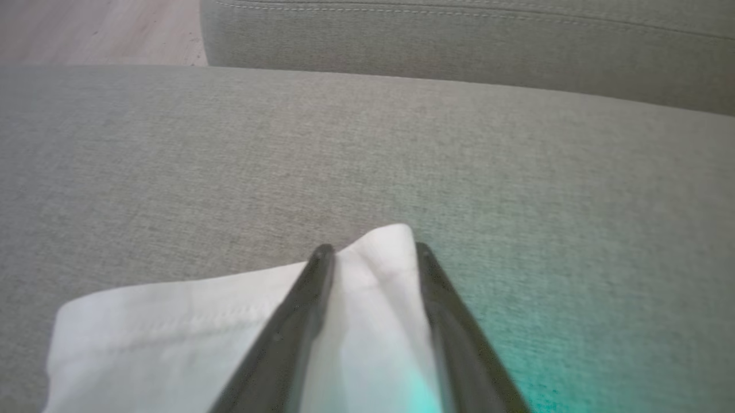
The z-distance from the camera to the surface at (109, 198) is 0.112 m.
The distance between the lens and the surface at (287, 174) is 0.110 m.
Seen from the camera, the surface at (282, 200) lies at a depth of 0.106 m.
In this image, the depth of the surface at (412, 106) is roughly 0.121 m.
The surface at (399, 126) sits 0.115 m from the camera.
